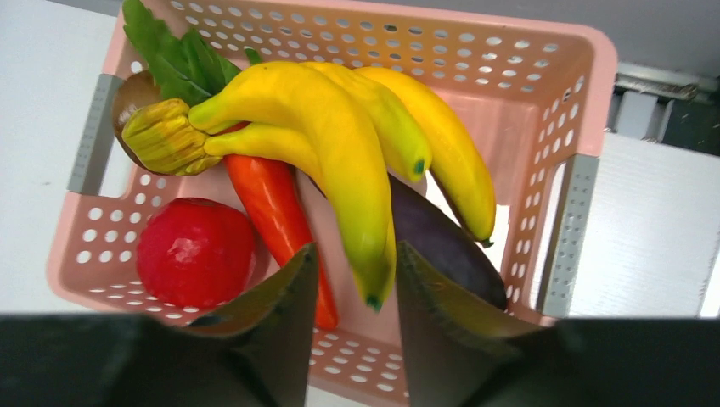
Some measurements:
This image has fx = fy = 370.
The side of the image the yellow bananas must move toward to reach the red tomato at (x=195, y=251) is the left.
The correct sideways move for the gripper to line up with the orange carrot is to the left.
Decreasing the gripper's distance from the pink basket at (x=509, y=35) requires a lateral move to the right.
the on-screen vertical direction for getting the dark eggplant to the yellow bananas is up
